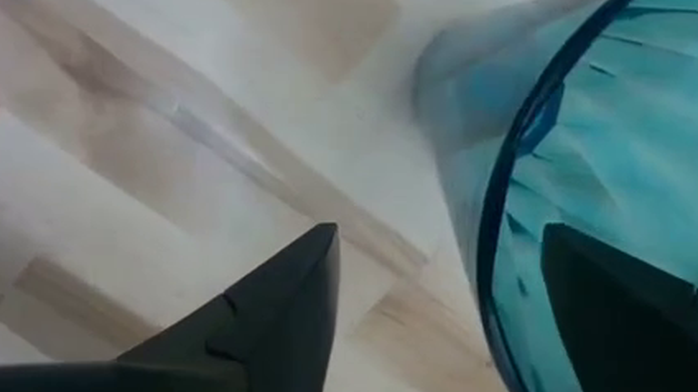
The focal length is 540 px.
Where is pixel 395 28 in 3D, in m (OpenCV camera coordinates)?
(0.020, -0.069, 0.216)

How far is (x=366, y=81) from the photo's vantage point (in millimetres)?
223

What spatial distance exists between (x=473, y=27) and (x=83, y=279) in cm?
19.8

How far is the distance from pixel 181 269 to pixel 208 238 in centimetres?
1.9

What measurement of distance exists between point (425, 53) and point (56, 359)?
212mm

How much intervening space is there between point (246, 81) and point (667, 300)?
0.183 metres

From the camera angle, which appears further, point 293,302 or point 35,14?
point 35,14

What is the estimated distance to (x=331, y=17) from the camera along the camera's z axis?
21.4 centimetres

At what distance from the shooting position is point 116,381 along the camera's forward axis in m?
0.037

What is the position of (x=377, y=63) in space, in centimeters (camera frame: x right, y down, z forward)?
(1.2, -5.5, 22.1)

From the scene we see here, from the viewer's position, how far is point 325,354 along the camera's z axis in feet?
0.314

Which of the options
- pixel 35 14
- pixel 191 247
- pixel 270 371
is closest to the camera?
pixel 270 371

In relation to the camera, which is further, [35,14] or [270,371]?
[35,14]

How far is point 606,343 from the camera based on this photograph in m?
0.082

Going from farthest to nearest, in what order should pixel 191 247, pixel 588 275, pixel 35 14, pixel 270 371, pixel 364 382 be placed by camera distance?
pixel 364 382 > pixel 191 247 > pixel 35 14 > pixel 588 275 > pixel 270 371

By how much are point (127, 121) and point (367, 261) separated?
4.64 inches

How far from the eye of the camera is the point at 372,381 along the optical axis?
0.886 feet

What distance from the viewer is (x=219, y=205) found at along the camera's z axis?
9.37 inches

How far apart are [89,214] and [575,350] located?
0.207 metres

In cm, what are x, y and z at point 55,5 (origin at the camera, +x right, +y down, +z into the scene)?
(-11.1, -7.3, 21.0)

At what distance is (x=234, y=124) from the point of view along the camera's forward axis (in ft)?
0.744

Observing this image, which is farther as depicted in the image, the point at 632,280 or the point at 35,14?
the point at 35,14

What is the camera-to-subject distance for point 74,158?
229 mm
